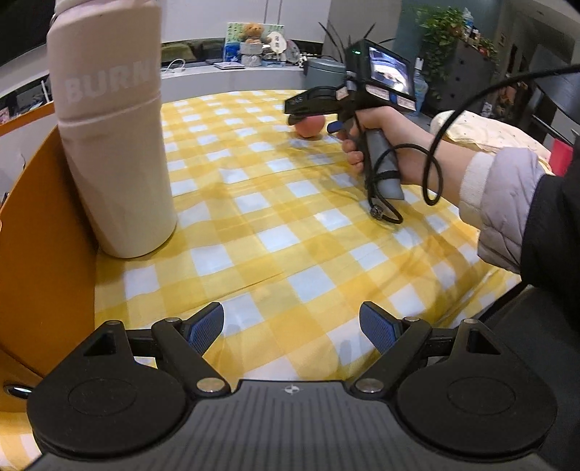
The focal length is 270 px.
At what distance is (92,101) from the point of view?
0.12 meters

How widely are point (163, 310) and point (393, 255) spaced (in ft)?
0.70

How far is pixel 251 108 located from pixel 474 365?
1.795 feet

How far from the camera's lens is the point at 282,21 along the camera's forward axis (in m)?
1.34

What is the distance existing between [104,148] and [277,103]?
0.46 m

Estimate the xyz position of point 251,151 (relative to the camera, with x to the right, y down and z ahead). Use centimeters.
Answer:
(-5.7, -12.8, 36.0)

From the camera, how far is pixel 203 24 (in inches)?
45.33

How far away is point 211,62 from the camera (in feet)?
4.43

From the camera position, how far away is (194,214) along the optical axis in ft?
0.84

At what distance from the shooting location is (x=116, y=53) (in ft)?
0.35

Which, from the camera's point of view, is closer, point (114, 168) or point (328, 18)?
point (114, 168)

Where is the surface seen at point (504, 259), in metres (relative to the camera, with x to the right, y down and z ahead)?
(0.206, 0.017, 0.202)

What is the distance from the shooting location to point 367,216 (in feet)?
0.96

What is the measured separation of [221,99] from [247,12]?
4.322 ft

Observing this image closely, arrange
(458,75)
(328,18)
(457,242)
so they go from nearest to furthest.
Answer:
(457,242) < (328,18) < (458,75)

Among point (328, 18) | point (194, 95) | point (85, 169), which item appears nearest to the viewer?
point (85, 169)

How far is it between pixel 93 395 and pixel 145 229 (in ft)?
0.61

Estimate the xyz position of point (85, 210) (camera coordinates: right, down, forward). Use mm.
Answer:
(-173, -27, 178)

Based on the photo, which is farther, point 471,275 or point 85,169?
point 471,275

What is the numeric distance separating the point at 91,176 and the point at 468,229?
418 mm

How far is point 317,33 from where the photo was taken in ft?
4.93

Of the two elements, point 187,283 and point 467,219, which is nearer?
point 187,283

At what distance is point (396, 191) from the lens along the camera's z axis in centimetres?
27.2
